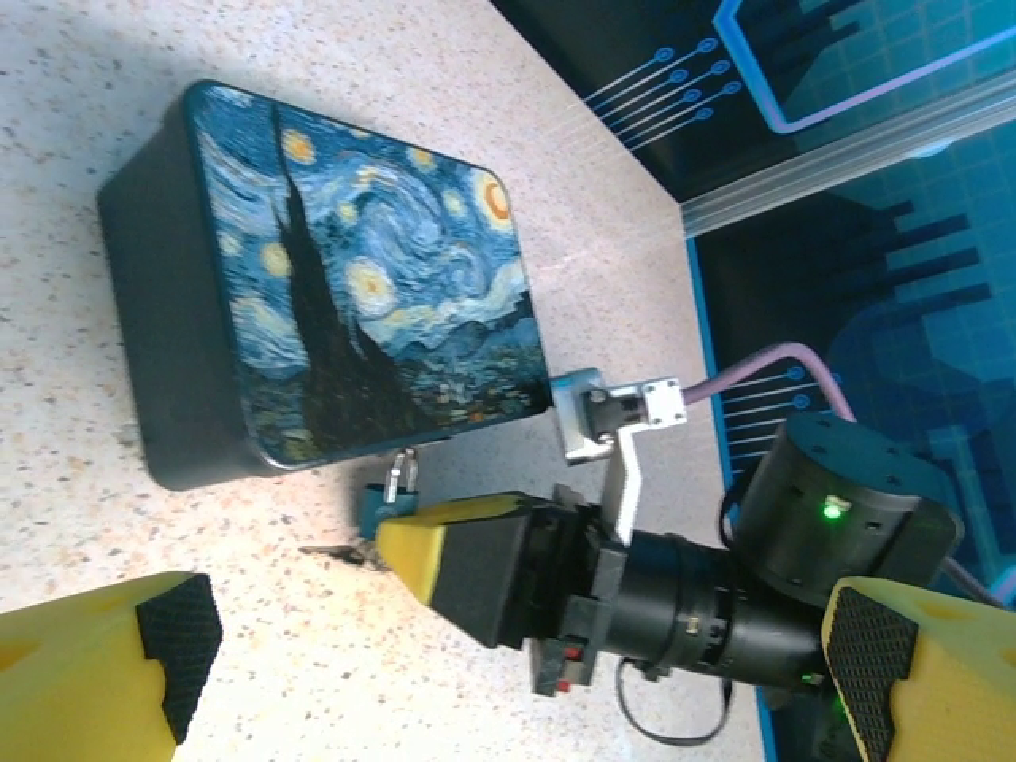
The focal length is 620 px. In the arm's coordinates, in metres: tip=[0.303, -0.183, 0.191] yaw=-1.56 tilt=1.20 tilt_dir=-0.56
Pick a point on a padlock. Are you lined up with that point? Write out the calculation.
Padlock: pixel (386, 500)
Spot straight below the gripper: (50, 629)
Gap right in the picture ≈ 0.113 m
Gap up in the picture ≈ 0.061 m
Picture right, in the arm's axes = (cos(yaw), sin(yaw)) = (cos(-1.56), sin(-1.56)) = (0.011, -1.000)
Picture up, in the arm's axes = (-sin(yaw), cos(yaw)) = (1.000, 0.011)
Move = gap right * picture right + gap up * picture up = 0.113 * (0.011, -1.000) + 0.061 * (1.000, 0.011) = (0.062, -0.112) m
Goal = tip + move = (0.303, -0.183) + (0.062, -0.112) = (0.365, -0.295) m
Length of the move = sqrt(0.062^2 + (-0.112)^2) = 0.128 m
Lined up (within 0.02 m)? 0.128 >= 0.02, so no
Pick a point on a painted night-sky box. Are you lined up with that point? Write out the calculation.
Painted night-sky box: pixel (375, 284)
Spot straight below the gripper: (50, 629)
Gap right in the picture ≈ 0.048 m
Gap up in the picture ≈ 0.122 m
Picture right, in the arm's axes = (cos(yaw), sin(yaw)) = (cos(-1.56), sin(-1.56)) = (0.011, -1.000)
Picture up, in the arm's axes = (-sin(yaw), cos(yaw)) = (1.000, 0.011)
Move = gap right * picture right + gap up * picture up = 0.048 * (0.011, -1.000) + 0.122 * (1.000, 0.011) = (0.123, -0.047) m
Goal = tip + move = (0.303, -0.183) + (0.123, -0.047) = (0.426, -0.230) m
Length of the move = sqrt(0.123^2 + (-0.047)^2) = 0.132 m
Lined up (within 0.02 m)? 0.132 >= 0.02, so no
